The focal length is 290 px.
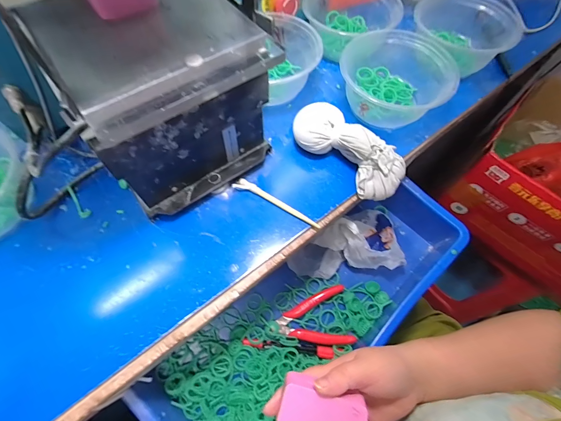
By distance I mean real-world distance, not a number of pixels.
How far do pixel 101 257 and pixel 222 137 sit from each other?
0.174 m

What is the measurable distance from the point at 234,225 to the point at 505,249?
0.567 meters

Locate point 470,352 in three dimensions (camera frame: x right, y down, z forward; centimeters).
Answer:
(18.3, 13.7, 27.5)

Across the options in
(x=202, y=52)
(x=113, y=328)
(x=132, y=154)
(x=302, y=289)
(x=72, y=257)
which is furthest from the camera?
(x=302, y=289)

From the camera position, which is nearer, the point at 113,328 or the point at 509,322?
the point at 113,328

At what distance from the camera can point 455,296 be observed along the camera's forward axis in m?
0.998

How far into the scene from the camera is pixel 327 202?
12.69 inches

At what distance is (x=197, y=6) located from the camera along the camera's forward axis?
0.223 metres

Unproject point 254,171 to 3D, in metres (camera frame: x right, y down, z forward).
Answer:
(-0.031, -0.046, 0.340)

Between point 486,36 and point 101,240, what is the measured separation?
0.594 meters

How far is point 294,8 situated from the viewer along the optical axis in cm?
39.4

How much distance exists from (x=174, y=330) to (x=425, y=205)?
354 millimetres

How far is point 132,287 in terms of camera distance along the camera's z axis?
0.278 metres

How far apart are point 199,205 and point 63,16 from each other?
0.189 m

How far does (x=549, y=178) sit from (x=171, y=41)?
21.81 inches

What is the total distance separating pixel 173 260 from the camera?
0.949ft

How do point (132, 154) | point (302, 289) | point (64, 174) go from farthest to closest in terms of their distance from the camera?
point (302, 289) > point (64, 174) > point (132, 154)

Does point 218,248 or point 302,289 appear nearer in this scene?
point 218,248

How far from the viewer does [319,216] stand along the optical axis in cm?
31.6

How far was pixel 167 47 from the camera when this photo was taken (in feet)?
0.651

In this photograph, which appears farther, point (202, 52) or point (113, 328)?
point (113, 328)

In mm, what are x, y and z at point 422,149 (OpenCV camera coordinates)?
(188, -81, 378)

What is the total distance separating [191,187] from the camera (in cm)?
31.0
